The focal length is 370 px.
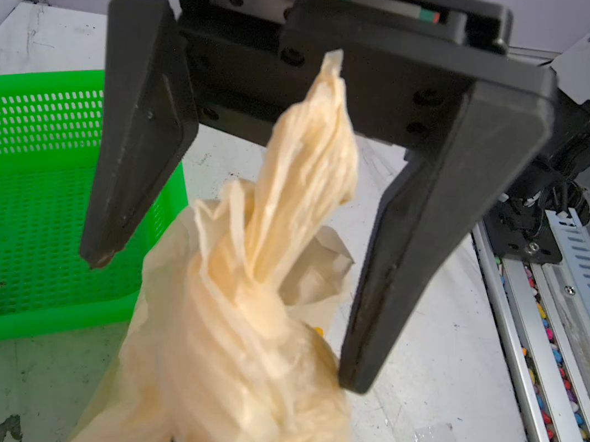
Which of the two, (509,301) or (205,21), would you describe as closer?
(205,21)

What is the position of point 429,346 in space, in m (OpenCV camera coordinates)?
(0.122, 0.111, 0.406)

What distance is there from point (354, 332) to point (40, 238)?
37.2 centimetres

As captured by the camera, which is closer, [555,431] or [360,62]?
[360,62]

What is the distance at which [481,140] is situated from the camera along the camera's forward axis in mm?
101

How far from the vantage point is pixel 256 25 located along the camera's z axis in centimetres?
12.2

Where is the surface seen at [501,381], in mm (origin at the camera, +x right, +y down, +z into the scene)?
(182, 136, 406)

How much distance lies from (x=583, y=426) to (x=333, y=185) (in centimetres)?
43.9

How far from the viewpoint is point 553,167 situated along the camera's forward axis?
466mm

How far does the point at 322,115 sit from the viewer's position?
0.279ft

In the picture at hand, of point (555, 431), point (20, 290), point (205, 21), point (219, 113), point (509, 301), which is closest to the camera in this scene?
point (205, 21)

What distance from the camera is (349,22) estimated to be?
105mm

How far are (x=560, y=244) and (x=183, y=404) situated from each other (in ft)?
1.793

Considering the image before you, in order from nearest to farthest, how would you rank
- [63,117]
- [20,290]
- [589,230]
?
[20,290], [63,117], [589,230]

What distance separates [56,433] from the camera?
284mm

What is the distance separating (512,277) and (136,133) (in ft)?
1.545

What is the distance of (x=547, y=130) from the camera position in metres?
0.101

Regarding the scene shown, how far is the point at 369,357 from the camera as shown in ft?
0.339

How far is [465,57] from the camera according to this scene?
4.11 inches

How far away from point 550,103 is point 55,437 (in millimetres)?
365

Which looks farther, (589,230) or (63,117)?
(589,230)

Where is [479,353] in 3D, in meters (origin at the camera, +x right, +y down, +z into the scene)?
(0.169, 0.116, 0.416)

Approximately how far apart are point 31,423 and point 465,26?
14.73 inches
